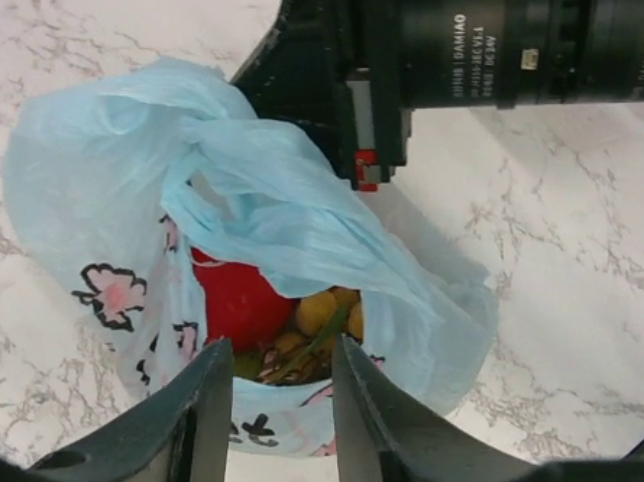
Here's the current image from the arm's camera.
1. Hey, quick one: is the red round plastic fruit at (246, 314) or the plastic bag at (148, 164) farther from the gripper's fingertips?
The red round plastic fruit
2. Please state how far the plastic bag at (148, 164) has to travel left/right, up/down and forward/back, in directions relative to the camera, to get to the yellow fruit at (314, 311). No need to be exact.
8 cm to the right, 7 cm down and 16 cm forward
